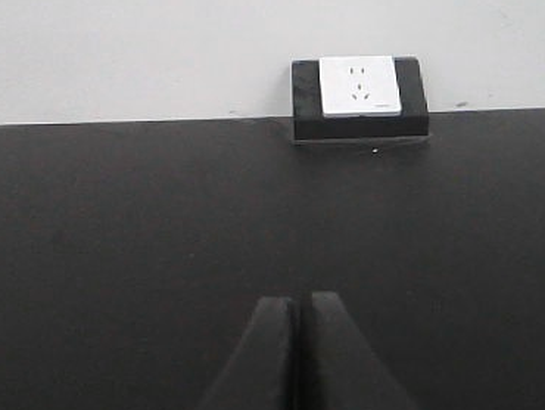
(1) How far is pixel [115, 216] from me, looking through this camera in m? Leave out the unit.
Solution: 0.627
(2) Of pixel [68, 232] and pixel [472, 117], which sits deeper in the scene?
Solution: pixel [472, 117]
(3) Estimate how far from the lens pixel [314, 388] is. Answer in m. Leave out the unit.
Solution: 0.096
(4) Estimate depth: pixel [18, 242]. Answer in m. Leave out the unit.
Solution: 0.590
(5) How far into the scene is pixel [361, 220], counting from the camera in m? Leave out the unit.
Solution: 0.598
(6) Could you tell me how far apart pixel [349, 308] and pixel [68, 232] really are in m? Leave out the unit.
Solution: 0.254
